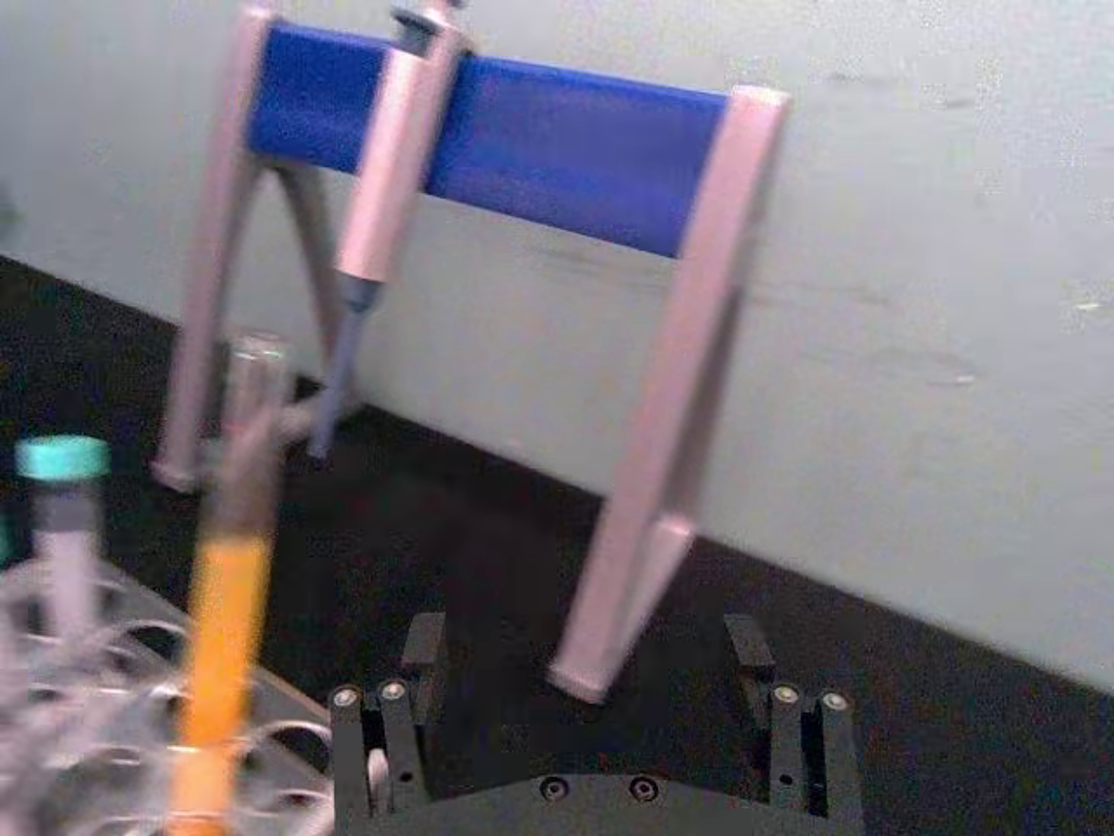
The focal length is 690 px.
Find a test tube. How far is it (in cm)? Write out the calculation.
Location: (67, 465)
Edge pixels: (61, 436), (61, 640)
Apparent size = 640 - 436 = 204 px
Real size ≈ 7.2 cm
Distance from the camera = focal length · real size / apparent size = 690 · 7.2 / 204 = 24.4 cm
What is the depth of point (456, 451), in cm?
51.7
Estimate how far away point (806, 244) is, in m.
0.382
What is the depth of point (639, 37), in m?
0.386
